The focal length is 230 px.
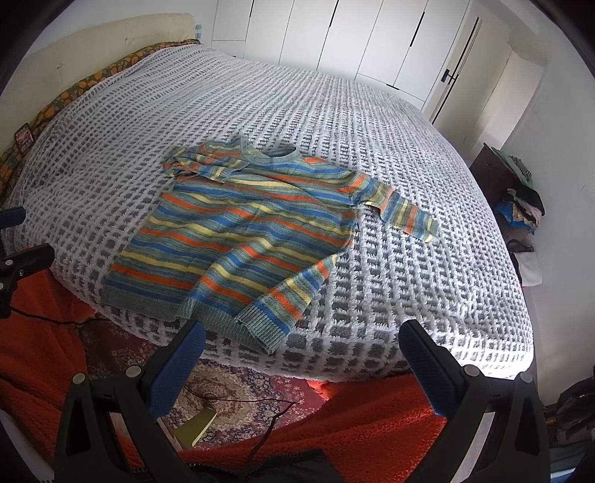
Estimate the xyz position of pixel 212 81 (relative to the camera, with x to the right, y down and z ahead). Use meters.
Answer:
(-0.453, -0.885, 0.858)

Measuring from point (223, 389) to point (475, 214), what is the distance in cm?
106.1

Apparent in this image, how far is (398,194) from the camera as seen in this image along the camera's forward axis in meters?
0.56

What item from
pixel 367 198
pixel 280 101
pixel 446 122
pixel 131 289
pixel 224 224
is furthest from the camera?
pixel 446 122

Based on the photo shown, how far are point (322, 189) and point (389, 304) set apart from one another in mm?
287

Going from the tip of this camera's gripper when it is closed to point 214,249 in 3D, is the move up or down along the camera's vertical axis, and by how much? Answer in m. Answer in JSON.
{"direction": "up", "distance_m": 0.046}

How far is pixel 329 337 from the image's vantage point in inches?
12.54

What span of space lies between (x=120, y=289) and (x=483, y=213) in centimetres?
105.2

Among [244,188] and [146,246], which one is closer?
[146,246]

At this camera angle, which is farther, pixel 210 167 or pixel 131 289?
pixel 210 167

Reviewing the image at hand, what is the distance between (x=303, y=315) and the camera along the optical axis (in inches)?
13.06

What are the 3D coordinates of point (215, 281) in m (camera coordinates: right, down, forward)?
(-0.124, 0.038, 0.316)

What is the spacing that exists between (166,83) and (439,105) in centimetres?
307.8

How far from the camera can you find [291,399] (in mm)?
704

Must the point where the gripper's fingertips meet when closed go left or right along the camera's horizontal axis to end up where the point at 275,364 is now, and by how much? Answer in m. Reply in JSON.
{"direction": "left", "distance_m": 0.040}

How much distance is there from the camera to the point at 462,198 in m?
0.65

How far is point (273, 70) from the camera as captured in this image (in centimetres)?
114.9

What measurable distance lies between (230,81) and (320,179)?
890mm

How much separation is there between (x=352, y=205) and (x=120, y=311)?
0.51 metres

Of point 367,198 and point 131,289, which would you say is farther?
point 367,198

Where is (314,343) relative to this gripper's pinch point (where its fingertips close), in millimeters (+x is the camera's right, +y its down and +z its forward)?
(19, 92, 186)

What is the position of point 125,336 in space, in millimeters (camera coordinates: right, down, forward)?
(-668, 312, 640)

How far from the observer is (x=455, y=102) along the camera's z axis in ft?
6.69

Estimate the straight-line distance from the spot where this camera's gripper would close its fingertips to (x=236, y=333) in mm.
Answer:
197

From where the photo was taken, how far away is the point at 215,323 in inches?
11.34

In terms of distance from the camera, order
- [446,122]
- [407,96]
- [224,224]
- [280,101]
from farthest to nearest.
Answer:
[446,122] → [407,96] → [280,101] → [224,224]

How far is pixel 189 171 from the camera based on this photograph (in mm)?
458
